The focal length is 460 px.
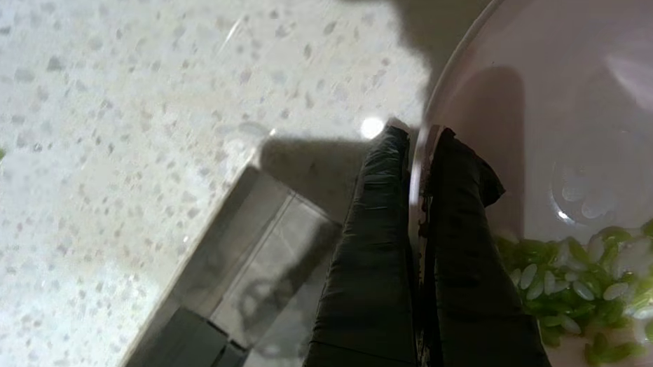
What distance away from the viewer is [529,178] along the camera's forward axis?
15.3 centimetres

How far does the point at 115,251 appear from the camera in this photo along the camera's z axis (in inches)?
6.37

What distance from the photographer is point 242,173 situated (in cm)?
14.8

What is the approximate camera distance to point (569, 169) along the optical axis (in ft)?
0.497

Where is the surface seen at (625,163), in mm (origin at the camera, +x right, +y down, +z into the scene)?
(103, -7, 148)

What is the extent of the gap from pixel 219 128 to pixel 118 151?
0.114ft

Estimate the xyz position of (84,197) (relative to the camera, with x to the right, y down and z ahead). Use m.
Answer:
(-0.079, 0.005, 0.158)

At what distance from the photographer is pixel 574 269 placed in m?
0.152

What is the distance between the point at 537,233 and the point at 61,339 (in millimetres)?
175

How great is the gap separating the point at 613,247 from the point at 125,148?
6.58 inches

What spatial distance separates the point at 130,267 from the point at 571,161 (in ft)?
0.511

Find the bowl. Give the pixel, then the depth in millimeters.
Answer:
(617,89), 143 millimeters

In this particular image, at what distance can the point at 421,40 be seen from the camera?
0.424ft

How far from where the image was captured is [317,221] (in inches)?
5.87

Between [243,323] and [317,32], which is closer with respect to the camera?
[317,32]

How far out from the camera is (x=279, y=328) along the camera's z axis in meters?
0.162

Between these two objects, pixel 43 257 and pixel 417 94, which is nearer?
pixel 417 94
